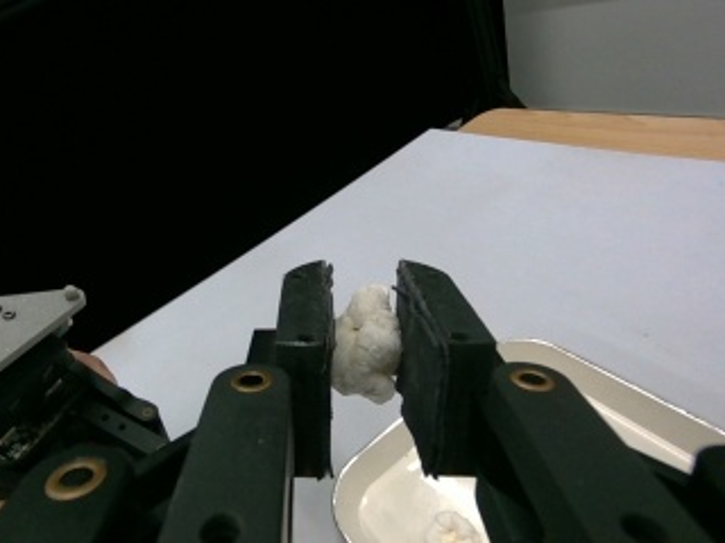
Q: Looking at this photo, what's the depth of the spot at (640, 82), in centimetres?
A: The depth is 109.5 cm.
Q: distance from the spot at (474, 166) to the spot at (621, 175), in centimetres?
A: Looks like 14.3 cm.
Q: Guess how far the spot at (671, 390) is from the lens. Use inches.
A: Close to 10.1 in.
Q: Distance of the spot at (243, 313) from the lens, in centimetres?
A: I'd estimate 45.4 cm.
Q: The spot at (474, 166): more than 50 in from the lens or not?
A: Nope
